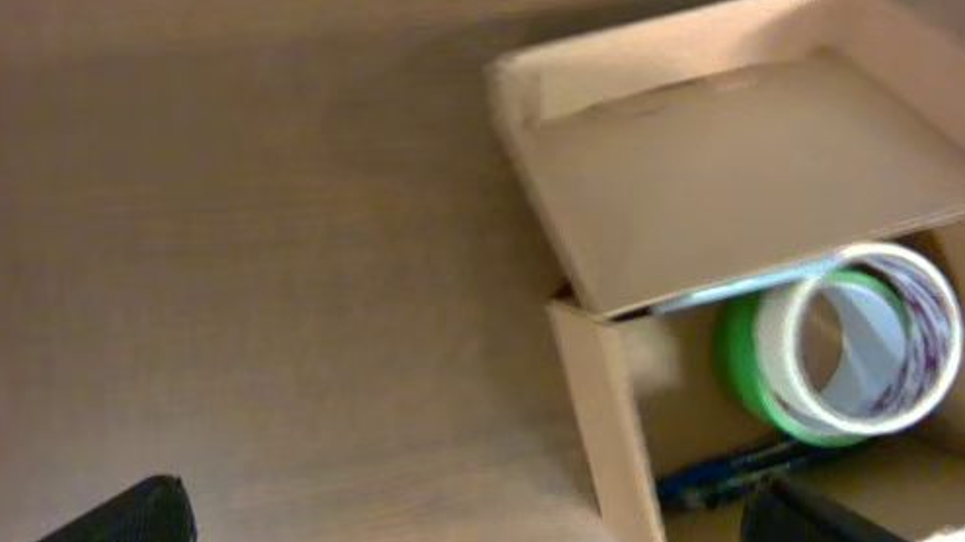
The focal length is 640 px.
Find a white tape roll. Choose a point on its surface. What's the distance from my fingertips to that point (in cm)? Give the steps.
Where the fingertips would meet: pixel (472, 508), depth ≈ 9.5 cm
White tape roll: pixel (895, 373), depth ≈ 31.4 cm
Ahead = object depth - fingertip depth = 31.4 - 9.5 = 21.9 cm
Right of the fingertips ≈ 21.0 cm
Down from the fingertips ≈ 1.1 cm
Straight-line distance = sqrt(ahead^2 + right^2 + down^2) = sqrt(21.9^2 + 21.0^2 + 1.1^2) = 30.4 cm
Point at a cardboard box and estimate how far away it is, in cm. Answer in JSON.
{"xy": [757, 129], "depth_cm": 31.2}
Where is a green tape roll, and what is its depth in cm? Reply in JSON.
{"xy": [735, 357], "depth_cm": 33.0}
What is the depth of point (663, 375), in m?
0.365
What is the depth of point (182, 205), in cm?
34.1
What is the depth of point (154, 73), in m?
0.337
